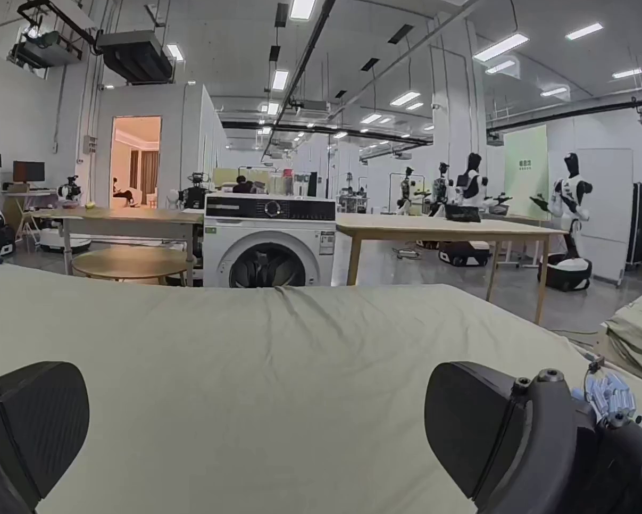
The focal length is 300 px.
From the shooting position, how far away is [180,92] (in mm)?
5113

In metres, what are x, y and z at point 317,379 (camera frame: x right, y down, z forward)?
(0.000, 0.200, 0.477)

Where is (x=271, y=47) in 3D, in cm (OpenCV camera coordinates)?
(-117.1, -596.8, 716.2)

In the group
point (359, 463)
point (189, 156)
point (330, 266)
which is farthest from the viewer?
point (189, 156)

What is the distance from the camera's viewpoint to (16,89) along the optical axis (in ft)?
8.878

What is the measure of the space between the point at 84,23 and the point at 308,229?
473.9 centimetres

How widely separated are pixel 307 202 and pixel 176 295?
718mm

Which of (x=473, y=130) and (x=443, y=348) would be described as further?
(x=473, y=130)

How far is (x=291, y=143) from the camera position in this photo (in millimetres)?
7833

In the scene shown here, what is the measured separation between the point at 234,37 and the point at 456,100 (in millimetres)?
5940

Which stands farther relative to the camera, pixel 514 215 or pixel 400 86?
pixel 400 86

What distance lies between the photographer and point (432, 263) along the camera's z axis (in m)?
4.120

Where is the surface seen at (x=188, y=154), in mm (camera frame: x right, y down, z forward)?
(-2642, -2062, 5443)

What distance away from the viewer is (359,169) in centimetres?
801.2

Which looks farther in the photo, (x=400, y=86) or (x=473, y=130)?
(x=400, y=86)

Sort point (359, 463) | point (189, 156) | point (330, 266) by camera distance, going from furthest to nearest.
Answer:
point (189, 156) → point (330, 266) → point (359, 463)

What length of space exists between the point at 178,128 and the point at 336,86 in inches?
215.68

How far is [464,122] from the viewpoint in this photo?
19.139ft

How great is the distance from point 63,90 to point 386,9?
23.909 feet

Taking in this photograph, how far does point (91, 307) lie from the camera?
0.582 m

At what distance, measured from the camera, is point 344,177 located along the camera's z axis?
7968mm

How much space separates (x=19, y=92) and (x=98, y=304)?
5.808m

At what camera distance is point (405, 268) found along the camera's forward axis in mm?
3831
